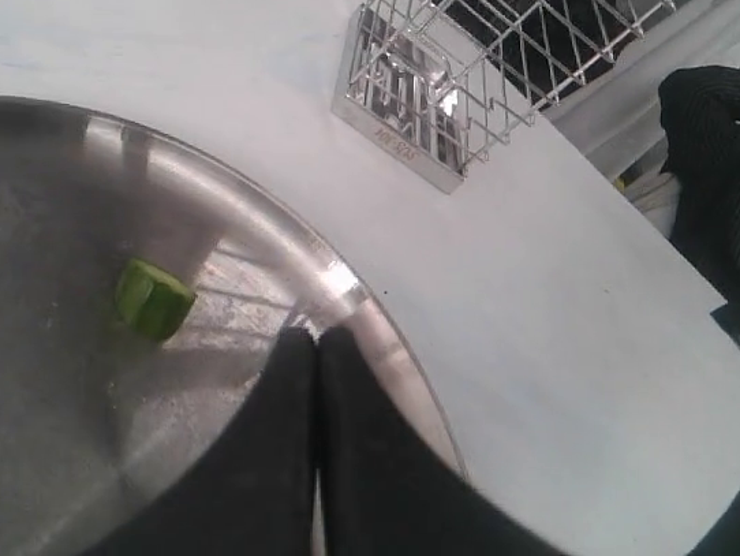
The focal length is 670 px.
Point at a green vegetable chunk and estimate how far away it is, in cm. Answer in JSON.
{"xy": [154, 298], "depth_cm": 22.4}
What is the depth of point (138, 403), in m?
0.21
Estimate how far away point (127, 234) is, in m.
0.25
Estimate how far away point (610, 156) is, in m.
2.08
